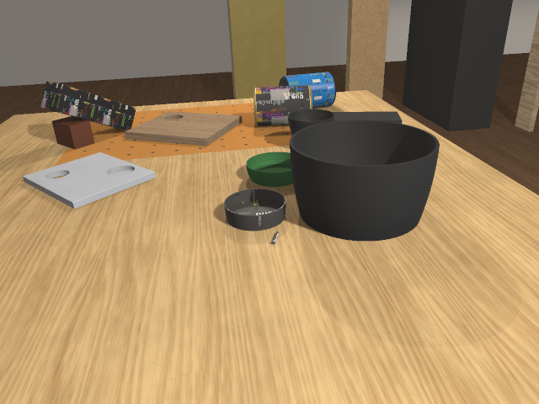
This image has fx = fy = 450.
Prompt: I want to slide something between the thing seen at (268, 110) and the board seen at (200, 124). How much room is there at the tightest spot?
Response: 2.8 cm

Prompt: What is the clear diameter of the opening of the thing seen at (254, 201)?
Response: 7.1 cm

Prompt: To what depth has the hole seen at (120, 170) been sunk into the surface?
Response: 0.6 cm

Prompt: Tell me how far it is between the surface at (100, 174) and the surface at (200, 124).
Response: 25.6 cm

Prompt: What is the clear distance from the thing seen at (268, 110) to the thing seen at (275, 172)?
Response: 18.6 cm

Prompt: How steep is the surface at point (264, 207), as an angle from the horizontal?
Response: 0 deg

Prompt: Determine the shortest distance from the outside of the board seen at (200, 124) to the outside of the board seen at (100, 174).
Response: 9.7 cm

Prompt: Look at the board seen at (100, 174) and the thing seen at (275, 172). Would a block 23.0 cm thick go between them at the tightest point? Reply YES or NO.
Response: NO

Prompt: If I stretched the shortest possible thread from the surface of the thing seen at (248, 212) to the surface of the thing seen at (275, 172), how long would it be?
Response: 4.7 cm

